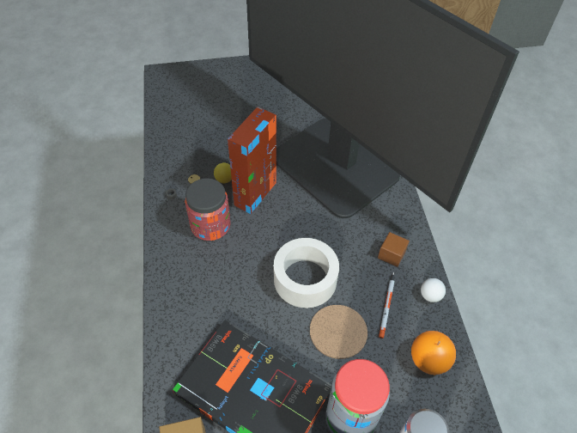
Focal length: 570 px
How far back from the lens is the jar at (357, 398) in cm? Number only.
72.5
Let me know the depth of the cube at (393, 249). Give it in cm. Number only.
99.0
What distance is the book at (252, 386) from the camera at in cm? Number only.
86.3
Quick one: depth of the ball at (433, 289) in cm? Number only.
94.6
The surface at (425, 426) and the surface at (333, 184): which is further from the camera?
surface at (333, 184)
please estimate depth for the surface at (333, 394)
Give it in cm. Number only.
74.6
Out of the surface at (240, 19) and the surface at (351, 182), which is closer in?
surface at (351, 182)
